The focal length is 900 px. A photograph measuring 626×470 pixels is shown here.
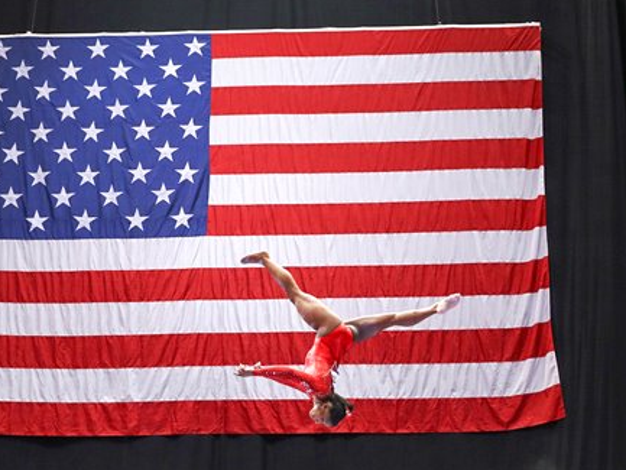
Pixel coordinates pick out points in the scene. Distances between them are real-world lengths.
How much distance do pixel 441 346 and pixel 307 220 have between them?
1664 mm

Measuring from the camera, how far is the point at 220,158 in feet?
27.6

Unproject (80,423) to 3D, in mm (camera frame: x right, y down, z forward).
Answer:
(-2086, 1684, 8009)

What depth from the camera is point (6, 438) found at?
26.6ft

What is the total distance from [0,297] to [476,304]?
14.3ft

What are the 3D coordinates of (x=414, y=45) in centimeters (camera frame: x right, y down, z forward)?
(96, -179, 857)

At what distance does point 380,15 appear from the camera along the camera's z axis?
349 inches

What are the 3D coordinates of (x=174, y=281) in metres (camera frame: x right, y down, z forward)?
(-1.27, 0.42, 8.19)

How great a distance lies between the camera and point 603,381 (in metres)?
8.02

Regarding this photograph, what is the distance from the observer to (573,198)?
27.6ft

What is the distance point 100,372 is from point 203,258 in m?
1.38

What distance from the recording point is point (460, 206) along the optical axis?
8.23 metres

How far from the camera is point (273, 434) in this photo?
798 centimetres

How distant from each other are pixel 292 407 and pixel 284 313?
33.1 inches

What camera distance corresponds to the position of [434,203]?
27.1 ft

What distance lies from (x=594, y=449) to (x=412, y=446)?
1.60 meters

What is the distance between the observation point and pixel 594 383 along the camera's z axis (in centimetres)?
802

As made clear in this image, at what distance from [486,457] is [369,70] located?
12.2 ft
